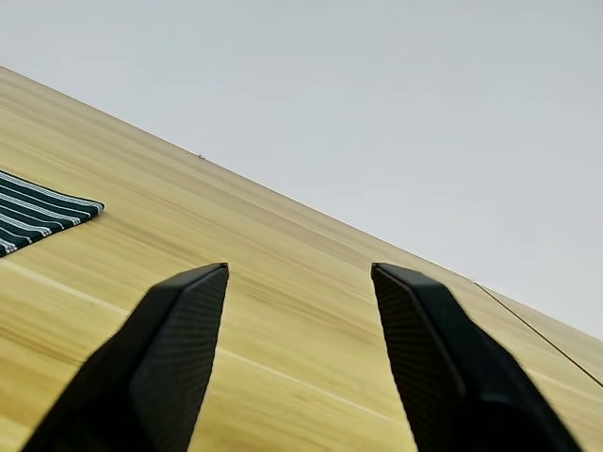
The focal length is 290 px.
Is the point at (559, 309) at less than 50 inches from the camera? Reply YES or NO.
YES
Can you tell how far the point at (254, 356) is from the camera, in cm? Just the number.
20.9
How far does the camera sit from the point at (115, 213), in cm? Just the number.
30.6
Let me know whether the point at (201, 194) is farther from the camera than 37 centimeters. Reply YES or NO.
YES
